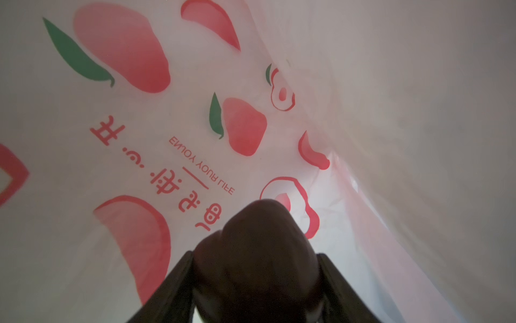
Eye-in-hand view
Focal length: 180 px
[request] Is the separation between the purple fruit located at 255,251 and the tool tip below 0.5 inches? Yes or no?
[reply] No
